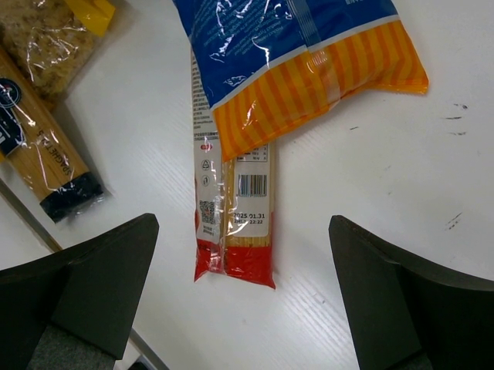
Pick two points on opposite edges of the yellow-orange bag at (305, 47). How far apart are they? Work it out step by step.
True span ≈ 16.3 cm
Edge pixels: (202, 80), (399, 19)
Apparent span = √((399 - 202)² + (80 - 19)²) = 206 px
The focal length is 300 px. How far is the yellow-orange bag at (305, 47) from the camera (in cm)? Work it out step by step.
Distance = focal length · true span / apparent span = 300 · 16.3 / 206 = 23.7 cm
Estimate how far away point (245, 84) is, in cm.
24.3
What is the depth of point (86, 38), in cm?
32.5
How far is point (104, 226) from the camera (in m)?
0.366
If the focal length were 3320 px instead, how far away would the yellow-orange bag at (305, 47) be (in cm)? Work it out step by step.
Distance = focal length · true span / apparent span = 3320 · 16.3 / 206 = 262.7 cm
